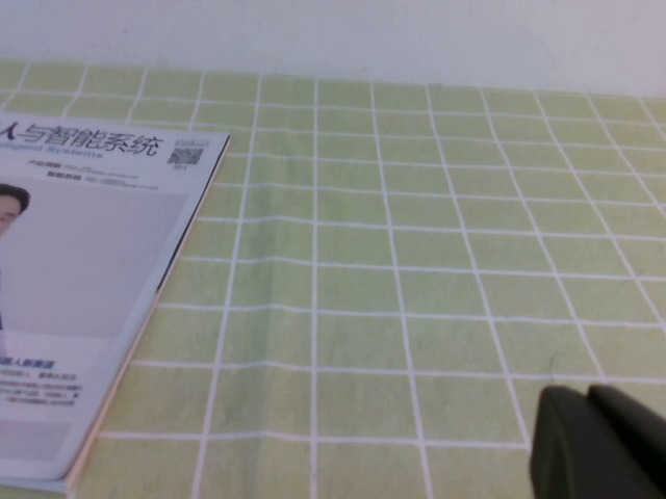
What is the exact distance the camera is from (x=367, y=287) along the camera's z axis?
363 millimetres

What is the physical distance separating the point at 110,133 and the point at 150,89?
78 millimetres

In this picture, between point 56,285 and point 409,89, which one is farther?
point 409,89

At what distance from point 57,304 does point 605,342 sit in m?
0.292

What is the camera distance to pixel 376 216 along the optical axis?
1.370ft

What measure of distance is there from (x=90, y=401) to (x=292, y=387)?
9.2cm

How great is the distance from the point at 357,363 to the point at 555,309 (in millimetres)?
125

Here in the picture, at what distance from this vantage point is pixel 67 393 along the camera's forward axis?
0.949ft

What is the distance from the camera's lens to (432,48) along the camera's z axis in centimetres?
55.5

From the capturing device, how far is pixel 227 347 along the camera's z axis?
0.320 metres

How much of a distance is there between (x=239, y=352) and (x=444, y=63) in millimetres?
364

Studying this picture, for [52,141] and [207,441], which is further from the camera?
[52,141]

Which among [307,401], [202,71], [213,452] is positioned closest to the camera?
[213,452]

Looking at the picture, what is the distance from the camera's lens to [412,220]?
417 mm

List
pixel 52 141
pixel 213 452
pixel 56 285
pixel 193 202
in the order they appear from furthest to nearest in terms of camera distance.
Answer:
pixel 52 141
pixel 193 202
pixel 56 285
pixel 213 452

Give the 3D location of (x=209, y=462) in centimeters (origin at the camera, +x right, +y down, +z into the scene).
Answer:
(-5.2, 8.5, 27.0)

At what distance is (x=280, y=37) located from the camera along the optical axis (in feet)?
1.799

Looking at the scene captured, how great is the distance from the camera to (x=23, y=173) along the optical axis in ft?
1.384

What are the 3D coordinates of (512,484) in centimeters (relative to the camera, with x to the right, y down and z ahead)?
(7.8, 9.5, 27.3)

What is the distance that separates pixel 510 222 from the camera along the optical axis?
423mm

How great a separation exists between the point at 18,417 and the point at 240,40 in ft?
1.251

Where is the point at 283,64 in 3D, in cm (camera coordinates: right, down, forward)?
(-4.2, -17.7, 56.5)

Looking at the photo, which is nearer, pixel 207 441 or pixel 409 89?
pixel 207 441
